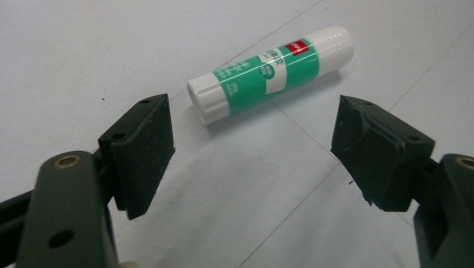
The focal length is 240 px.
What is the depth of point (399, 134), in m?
0.073
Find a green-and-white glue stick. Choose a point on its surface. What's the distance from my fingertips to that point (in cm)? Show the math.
Where the fingertips would meet: pixel (247, 123), depth ≈ 10.8 cm
Green-and-white glue stick: pixel (243, 84), depth ≈ 12.5 cm
Ahead = object depth - fingertip depth = 12.5 - 10.8 = 1.7 cm
Right of the fingertips ≈ -0.2 cm
Down from the fingertips ≈ -2.1 cm
Straight-line distance = sqrt(ahead^2 + right^2 + down^2) = sqrt(1.7^2 + (-0.2)^2 + (-2.1)^2) = 2.7 cm
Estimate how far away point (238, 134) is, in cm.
13.6
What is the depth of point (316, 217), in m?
0.118
